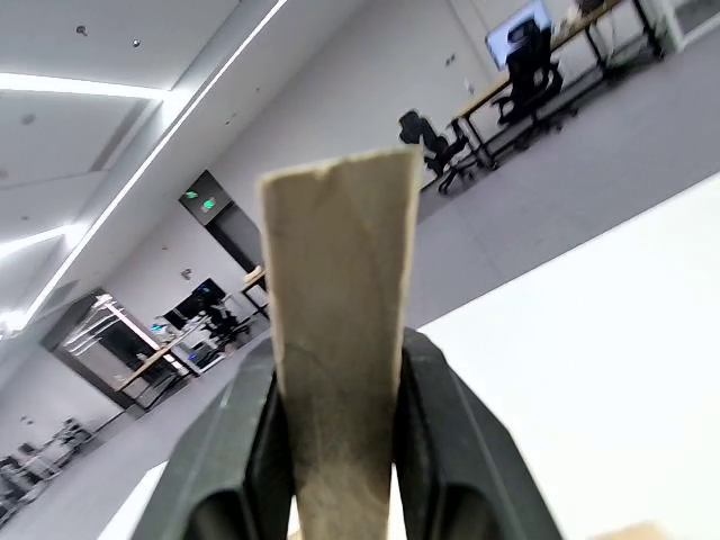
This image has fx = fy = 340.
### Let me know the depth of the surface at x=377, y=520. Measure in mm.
roughly 80 millimeters

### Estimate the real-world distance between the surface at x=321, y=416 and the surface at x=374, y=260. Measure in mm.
roughly 33 millimeters

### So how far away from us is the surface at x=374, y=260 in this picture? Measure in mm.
roughly 60 millimeters

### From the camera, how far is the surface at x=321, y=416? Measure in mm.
roughly 69 millimeters

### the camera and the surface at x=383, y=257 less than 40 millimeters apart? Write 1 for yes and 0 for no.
0

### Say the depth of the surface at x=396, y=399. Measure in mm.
roughly 68 millimeters

